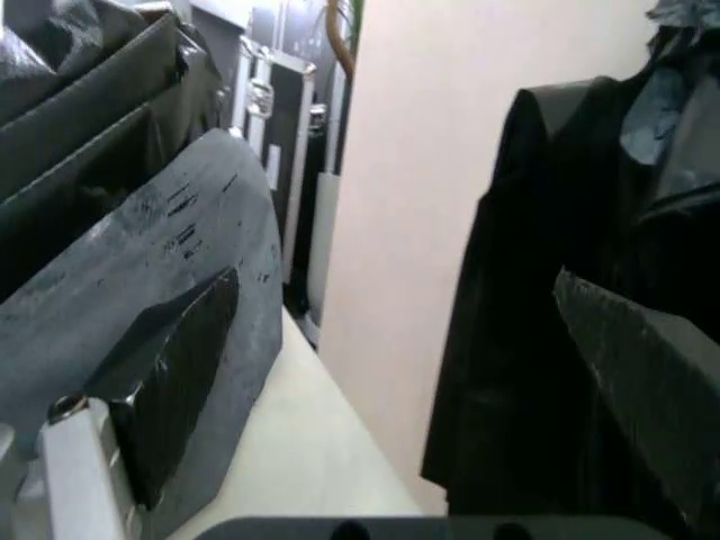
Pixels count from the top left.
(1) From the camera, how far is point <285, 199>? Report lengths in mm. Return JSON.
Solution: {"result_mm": 1283}
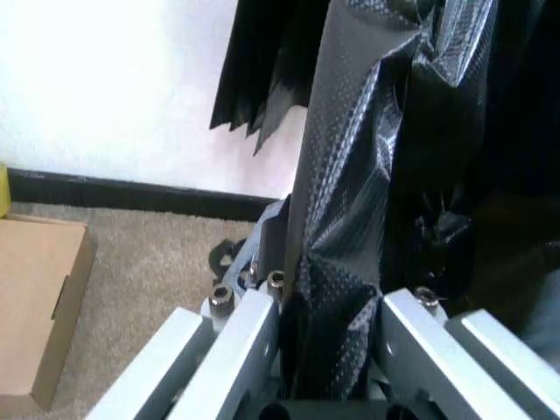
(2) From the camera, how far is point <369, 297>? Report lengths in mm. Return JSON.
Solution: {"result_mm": 81}
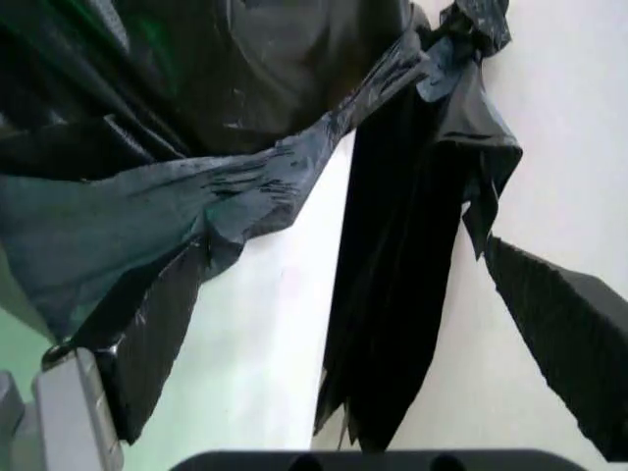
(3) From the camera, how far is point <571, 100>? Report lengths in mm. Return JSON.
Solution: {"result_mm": 367}
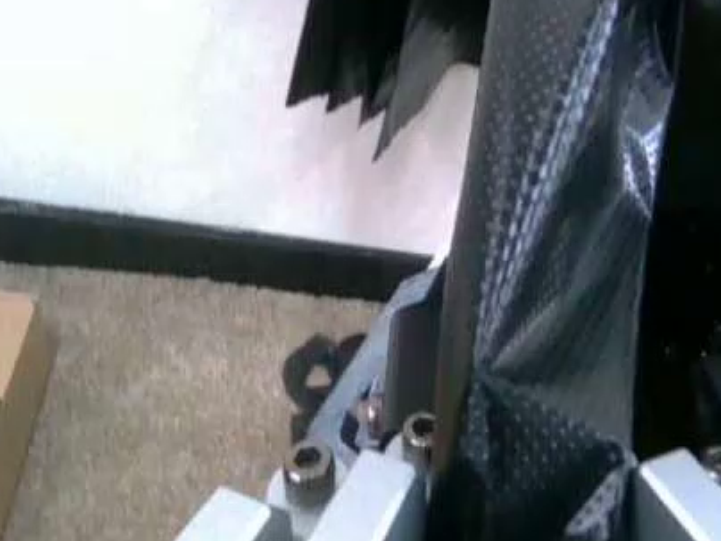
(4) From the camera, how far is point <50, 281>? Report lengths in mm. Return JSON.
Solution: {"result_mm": 546}
